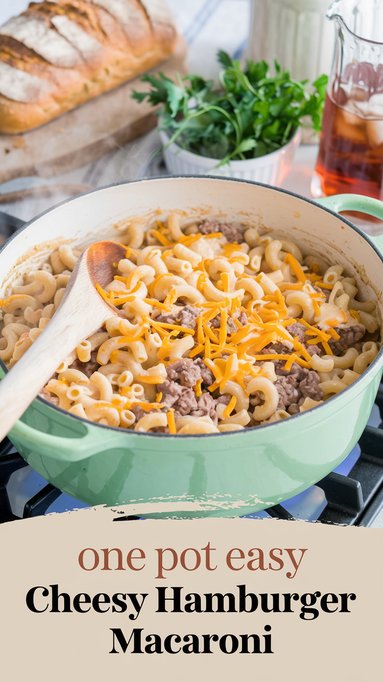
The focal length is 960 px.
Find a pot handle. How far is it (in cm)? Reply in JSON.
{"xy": [63, 443], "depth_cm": 57.5}
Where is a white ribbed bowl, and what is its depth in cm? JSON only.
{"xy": [234, 168], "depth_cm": 88.6}
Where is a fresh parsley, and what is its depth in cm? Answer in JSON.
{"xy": [234, 109], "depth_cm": 88.2}
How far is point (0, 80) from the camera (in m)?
0.943
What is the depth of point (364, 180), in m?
0.865
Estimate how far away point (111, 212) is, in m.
0.786
